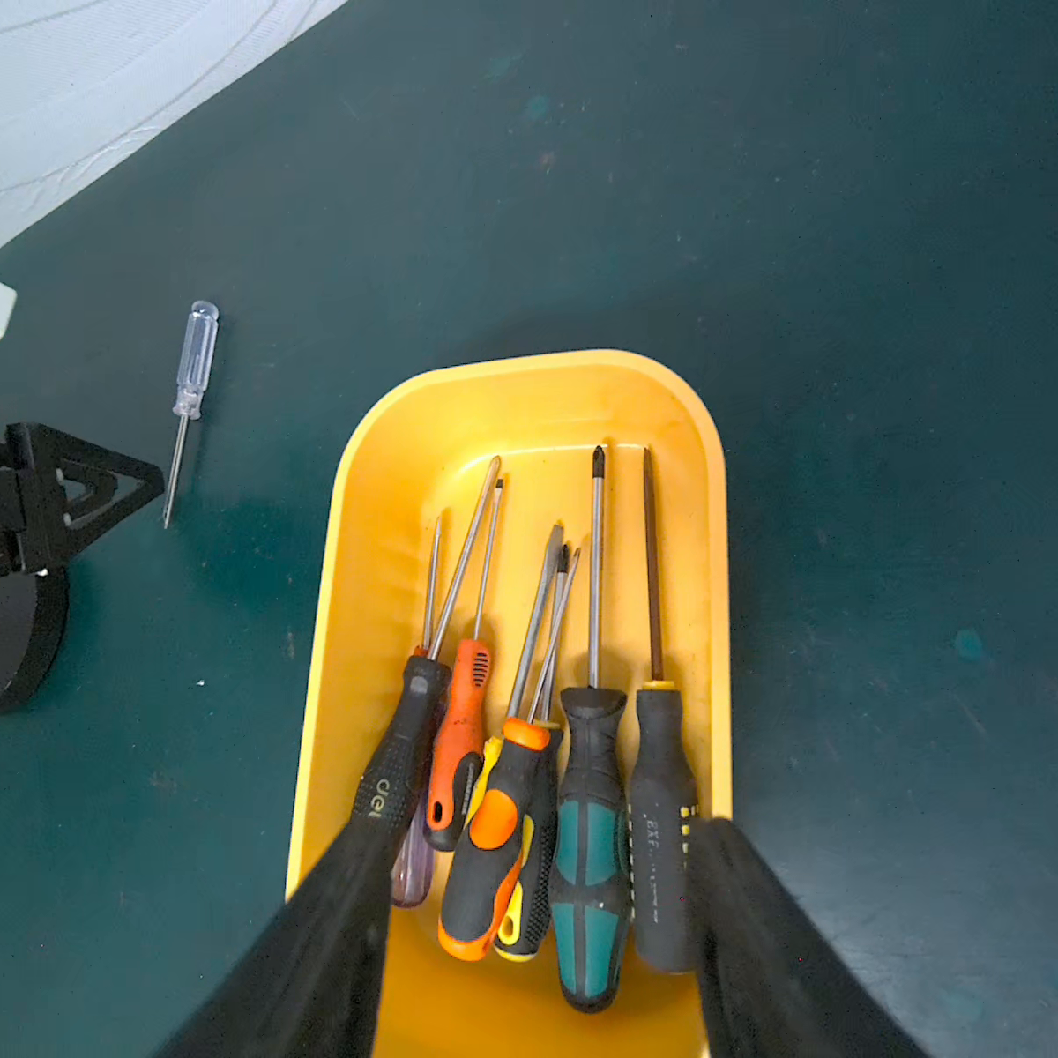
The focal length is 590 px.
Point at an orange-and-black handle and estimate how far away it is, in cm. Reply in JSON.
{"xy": [498, 835], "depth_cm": 23.1}
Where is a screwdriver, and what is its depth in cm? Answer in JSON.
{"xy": [586, 883], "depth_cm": 22.6}
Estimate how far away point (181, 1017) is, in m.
0.309
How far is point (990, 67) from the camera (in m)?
0.278
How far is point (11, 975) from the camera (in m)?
0.354
